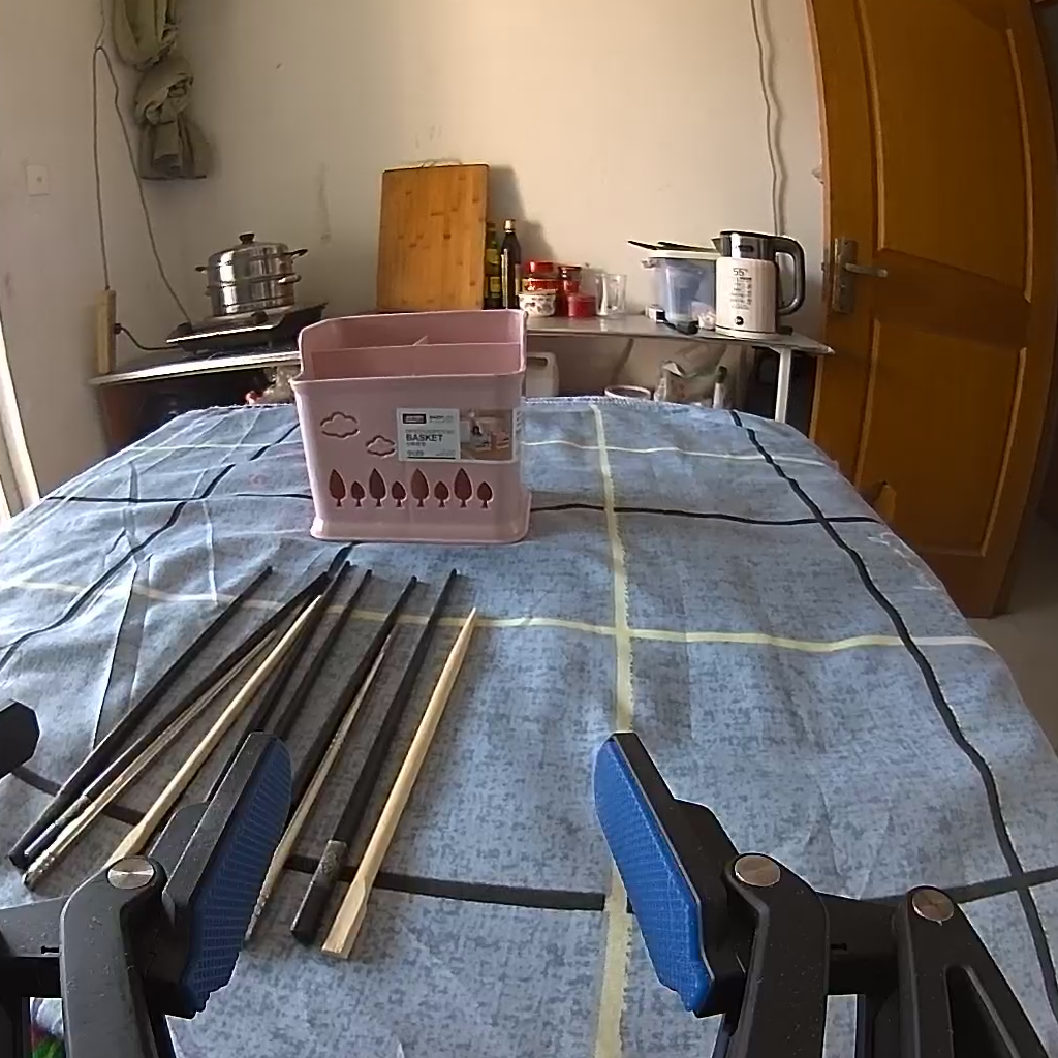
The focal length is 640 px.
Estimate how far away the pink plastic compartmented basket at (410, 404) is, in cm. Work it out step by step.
Actual span ≈ 14.0 cm
Edge pixels: (302, 432), (521, 425)
Span in pixels = sqrt((521 - 302)^2 + (432 - 425)^2) = 219 px
Distance from the camera = focal length * actual span / span in pixels = 640 * 14.0 / 219 = 40.9 cm
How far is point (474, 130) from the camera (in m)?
1.447
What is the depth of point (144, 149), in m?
1.455
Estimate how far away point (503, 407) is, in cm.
36.9
